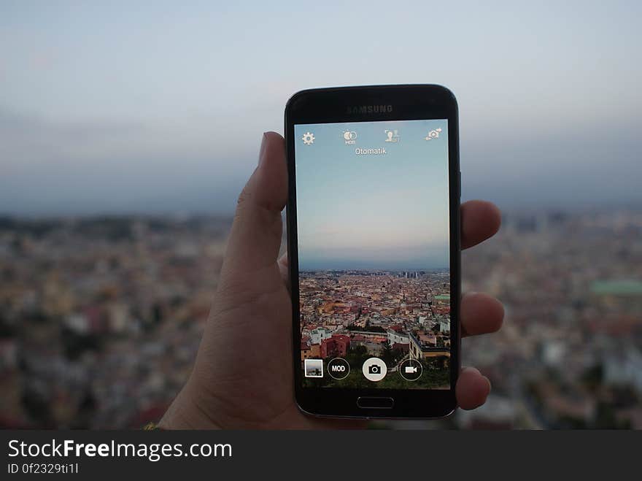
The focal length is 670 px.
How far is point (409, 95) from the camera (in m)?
0.284
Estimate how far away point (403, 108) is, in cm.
28.4
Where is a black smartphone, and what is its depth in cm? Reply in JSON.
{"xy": [373, 251], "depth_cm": 28.4}
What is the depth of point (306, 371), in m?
0.288
